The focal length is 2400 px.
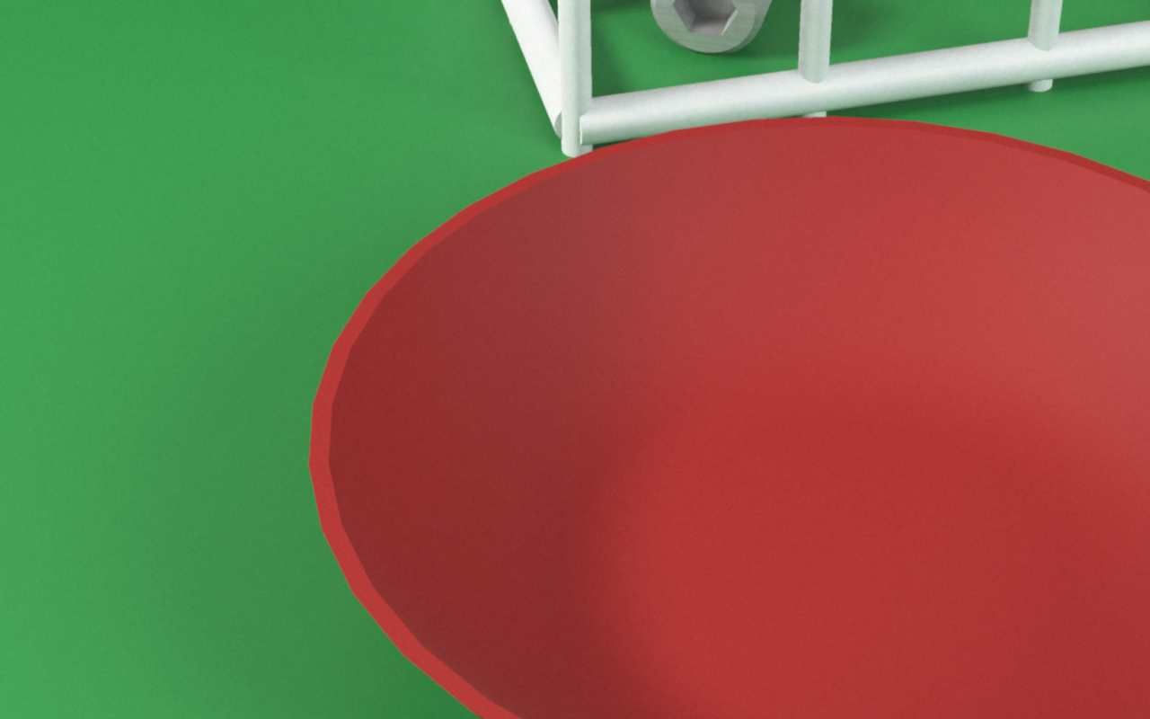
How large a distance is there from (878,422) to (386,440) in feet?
0.29

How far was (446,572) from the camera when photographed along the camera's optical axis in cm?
36.9

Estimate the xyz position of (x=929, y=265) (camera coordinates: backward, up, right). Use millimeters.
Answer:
(-427, 17, 63)

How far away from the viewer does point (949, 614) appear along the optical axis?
37.8cm

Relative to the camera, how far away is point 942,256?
42.7 cm

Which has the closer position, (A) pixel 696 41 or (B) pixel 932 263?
(B) pixel 932 263

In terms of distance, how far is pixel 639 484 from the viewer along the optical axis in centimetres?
40.3

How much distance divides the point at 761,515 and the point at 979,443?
4.2 cm

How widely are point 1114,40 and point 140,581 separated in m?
0.24

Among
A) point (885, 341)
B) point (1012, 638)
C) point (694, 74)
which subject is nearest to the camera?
point (1012, 638)

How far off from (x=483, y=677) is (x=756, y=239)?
117mm

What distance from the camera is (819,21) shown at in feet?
1.58

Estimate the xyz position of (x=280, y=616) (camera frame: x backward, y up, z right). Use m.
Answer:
(-0.386, -0.041, -0.047)

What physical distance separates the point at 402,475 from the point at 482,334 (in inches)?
1.50

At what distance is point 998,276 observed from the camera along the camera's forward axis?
423 mm

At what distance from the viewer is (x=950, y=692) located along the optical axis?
365mm

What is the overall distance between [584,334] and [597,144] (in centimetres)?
8.4

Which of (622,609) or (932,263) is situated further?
(932,263)

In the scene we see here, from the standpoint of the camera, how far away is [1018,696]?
364mm

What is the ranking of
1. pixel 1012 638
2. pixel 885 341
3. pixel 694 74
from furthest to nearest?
pixel 694 74
pixel 885 341
pixel 1012 638

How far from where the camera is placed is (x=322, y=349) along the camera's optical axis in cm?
44.0

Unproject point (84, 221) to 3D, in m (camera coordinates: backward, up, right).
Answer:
(-0.473, 0.027, -0.097)

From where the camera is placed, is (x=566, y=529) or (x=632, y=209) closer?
(x=566, y=529)
